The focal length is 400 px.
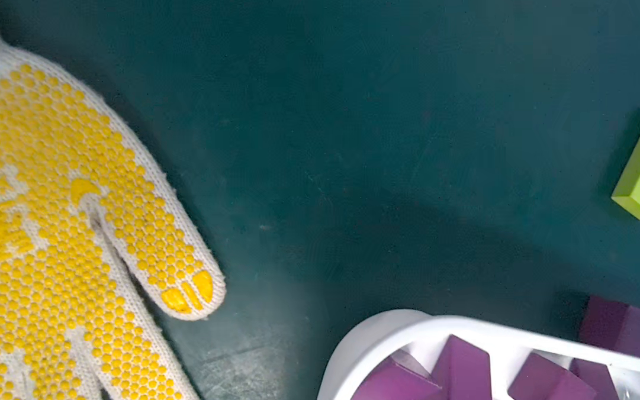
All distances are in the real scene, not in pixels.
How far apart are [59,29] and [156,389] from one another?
14.6cm

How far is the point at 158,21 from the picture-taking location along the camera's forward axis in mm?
191

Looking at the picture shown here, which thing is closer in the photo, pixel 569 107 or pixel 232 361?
pixel 232 361

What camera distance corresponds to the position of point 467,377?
192mm

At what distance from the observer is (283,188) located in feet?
0.651

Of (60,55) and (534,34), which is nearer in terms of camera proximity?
(60,55)

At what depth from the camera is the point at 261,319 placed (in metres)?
0.197

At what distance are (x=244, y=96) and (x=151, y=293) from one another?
0.092 m

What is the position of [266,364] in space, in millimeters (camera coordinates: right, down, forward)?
(-27, 79, 198)

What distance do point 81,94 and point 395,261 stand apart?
150 millimetres

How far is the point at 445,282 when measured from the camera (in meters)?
0.210

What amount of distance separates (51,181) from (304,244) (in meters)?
0.105

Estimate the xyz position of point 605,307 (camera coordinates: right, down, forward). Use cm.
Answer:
(16.9, 5.9, 20.8)

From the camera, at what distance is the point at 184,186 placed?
0.193 m

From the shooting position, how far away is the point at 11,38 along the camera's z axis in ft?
0.607

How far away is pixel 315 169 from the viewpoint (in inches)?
7.88

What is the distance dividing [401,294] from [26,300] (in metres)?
0.167

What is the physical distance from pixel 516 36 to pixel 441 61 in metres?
0.045

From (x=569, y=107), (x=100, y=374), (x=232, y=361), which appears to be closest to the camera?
(x=100, y=374)

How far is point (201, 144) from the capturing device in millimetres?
194

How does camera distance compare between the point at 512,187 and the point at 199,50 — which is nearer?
the point at 199,50

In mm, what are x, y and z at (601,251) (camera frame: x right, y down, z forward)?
(175, 30, 224)

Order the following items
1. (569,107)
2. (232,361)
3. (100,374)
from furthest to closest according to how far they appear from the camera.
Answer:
(569,107), (232,361), (100,374)
